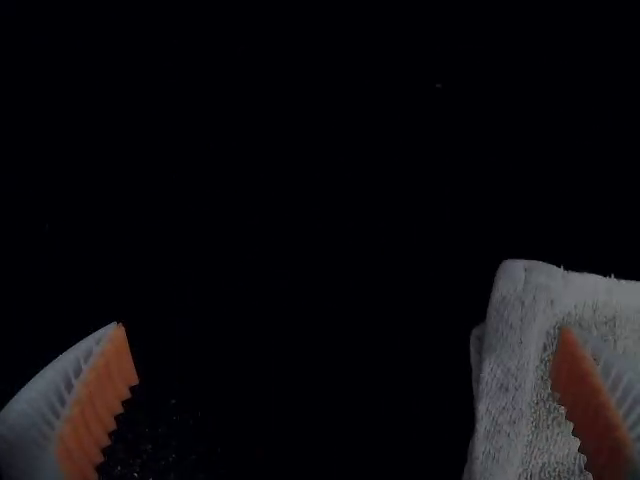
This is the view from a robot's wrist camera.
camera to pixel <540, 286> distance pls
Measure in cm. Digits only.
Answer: 18
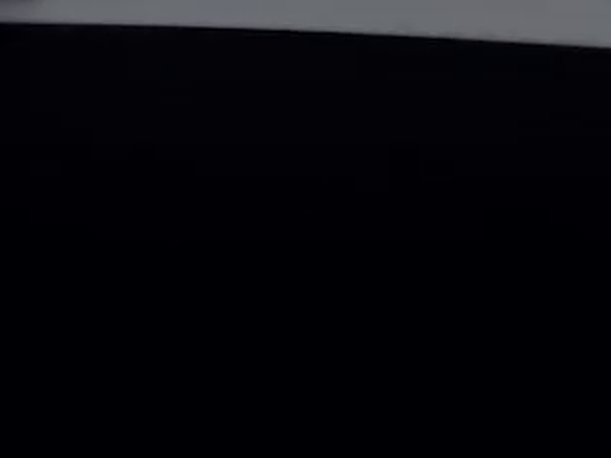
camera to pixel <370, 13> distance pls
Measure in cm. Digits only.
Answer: 96
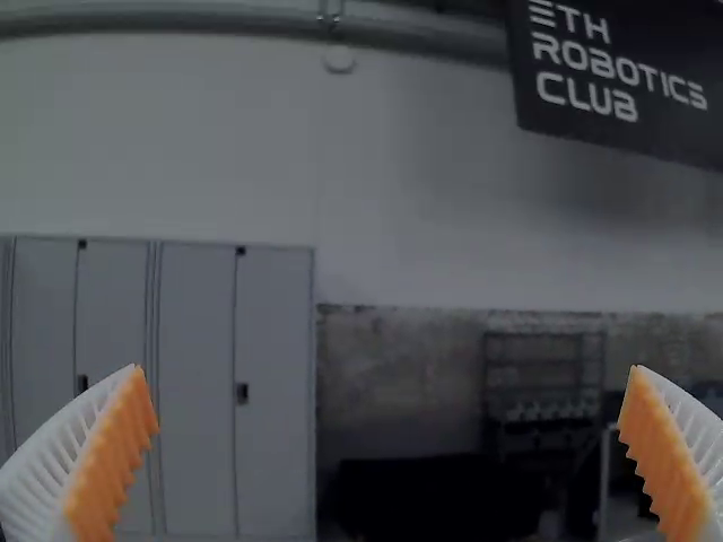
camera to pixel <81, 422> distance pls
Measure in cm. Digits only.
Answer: 10
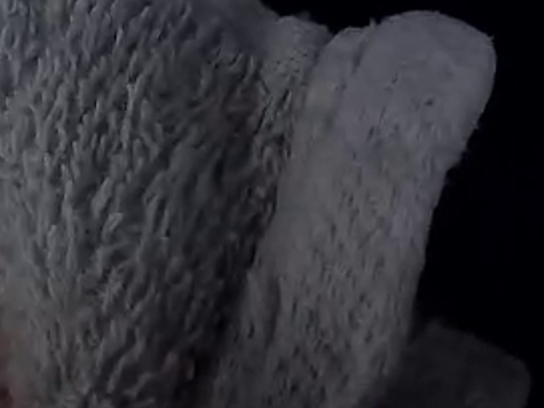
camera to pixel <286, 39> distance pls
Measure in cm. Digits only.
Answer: 12
